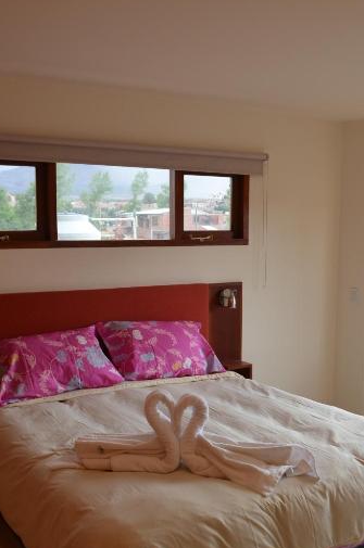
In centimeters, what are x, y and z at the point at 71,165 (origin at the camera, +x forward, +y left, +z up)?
(402, 65, 63)

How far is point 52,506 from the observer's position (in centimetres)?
233

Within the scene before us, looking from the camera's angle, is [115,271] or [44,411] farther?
[115,271]

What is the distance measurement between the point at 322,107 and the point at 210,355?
1762 millimetres

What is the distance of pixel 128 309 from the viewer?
4.11 m

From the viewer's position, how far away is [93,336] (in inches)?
151

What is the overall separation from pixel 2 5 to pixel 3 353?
1694 mm

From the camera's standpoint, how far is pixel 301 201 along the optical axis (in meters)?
4.82

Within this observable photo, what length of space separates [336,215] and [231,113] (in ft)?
3.75

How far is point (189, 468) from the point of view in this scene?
2.52m

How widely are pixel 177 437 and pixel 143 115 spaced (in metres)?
2.23

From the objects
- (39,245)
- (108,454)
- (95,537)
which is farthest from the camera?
(39,245)

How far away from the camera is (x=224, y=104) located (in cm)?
442

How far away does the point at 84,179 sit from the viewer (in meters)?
4.08

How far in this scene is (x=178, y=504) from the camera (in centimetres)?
222

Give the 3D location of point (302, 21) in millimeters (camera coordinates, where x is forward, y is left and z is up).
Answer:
(2661, -467, 975)

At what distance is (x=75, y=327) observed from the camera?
3934 mm

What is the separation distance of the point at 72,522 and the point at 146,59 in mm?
2169

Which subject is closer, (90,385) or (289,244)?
(90,385)

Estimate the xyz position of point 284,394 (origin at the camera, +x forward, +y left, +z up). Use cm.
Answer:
(365, -56, -66)

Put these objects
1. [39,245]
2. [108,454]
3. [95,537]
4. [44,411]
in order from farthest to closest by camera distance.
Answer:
[39,245] → [44,411] → [108,454] → [95,537]

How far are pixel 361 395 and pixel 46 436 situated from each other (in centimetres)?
276

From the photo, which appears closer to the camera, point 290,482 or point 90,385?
point 290,482
